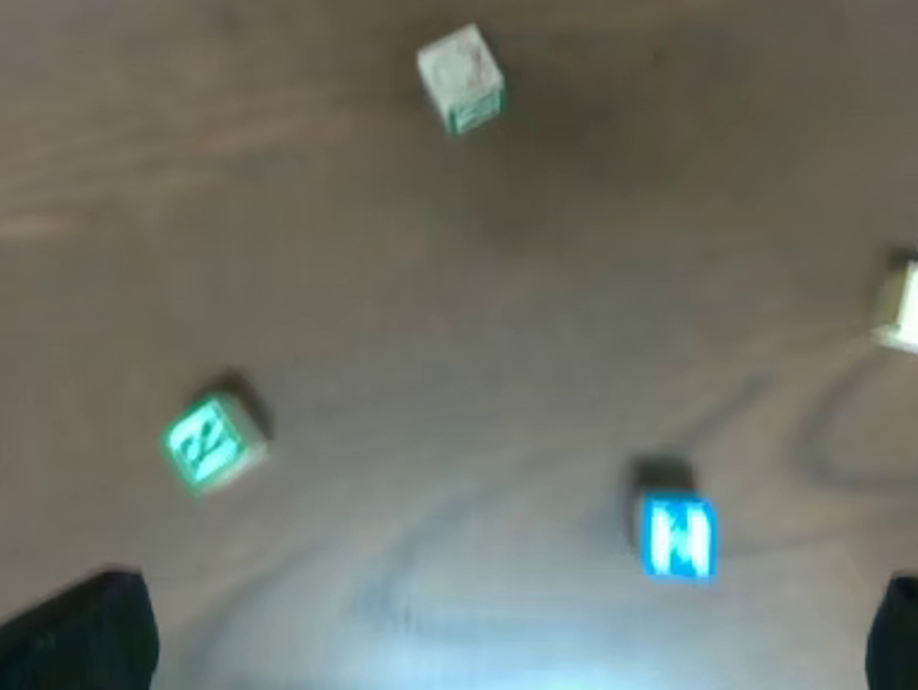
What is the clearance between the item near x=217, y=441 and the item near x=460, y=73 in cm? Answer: 15.6 cm.
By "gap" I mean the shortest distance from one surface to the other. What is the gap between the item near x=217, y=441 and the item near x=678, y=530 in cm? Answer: 16.5 cm.
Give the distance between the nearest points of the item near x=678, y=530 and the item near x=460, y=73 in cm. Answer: 18.4 cm.
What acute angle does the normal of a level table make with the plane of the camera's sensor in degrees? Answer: 84 deg.
